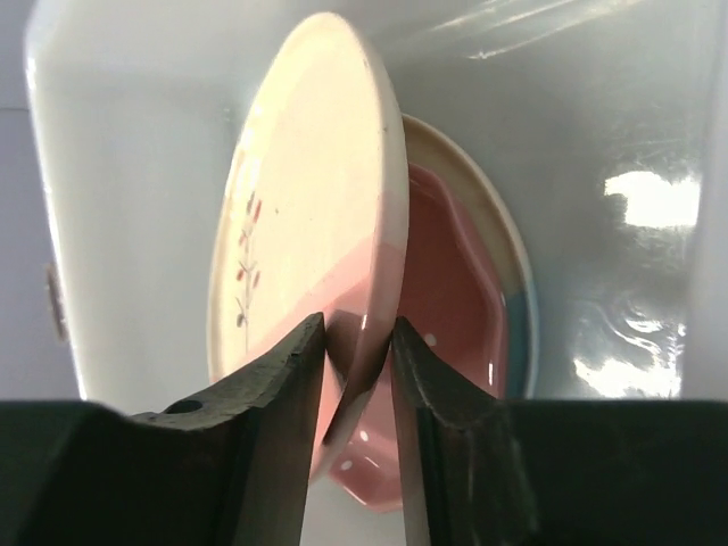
Can you see whether pixel [265, 120] or pixel [387, 148] is farther from the camera?
=> Pixel [265, 120]
Depth estimate for pixel [9, 167], please. Use mm. A rough figure will do.
=> Around 659 mm
With pixel [546, 389] as zero, what's the depth of pixel [300, 201] (mm)? A rough figure will do.
=> Around 28 mm
